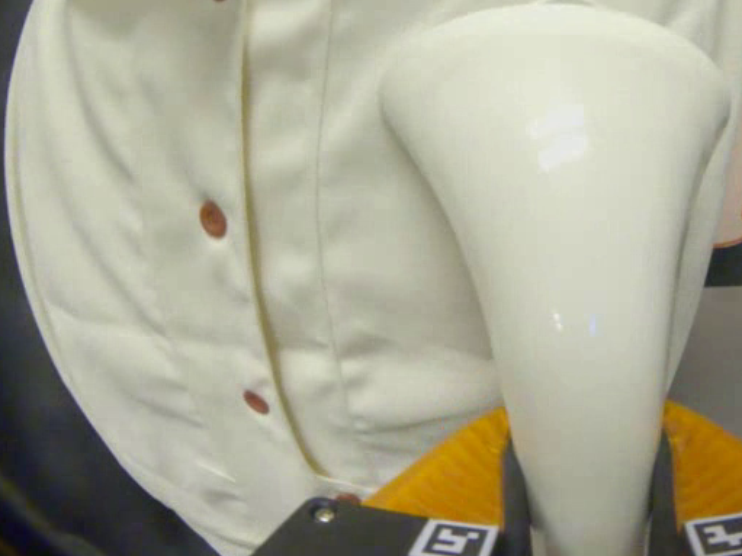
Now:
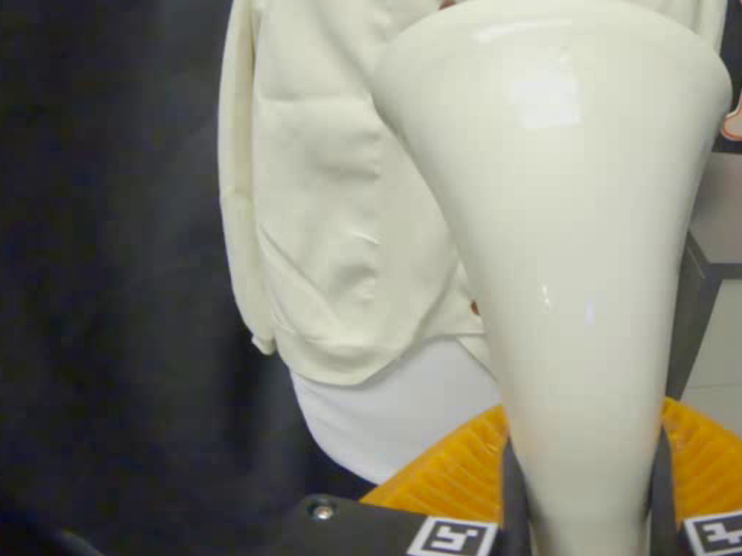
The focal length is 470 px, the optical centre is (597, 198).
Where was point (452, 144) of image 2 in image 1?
moved
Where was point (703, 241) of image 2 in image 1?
hidden
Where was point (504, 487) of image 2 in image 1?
on the gripper
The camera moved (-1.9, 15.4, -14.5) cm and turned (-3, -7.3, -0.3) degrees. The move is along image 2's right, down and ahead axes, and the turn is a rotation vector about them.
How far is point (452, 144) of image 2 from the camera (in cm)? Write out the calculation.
In image 1: it moved, so can't triangulate
Estimated depth: about 10.4 cm
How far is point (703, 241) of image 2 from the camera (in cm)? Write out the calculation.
In image 1: hidden, so can't triangulate
Estimated depth: about 36.5 cm
